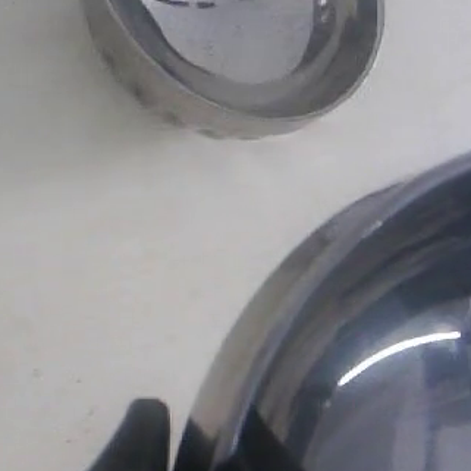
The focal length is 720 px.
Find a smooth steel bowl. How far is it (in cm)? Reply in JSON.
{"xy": [236, 55], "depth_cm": 37.3}
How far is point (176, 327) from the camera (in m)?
0.326
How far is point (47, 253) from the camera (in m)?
0.313
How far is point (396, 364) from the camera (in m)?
0.155
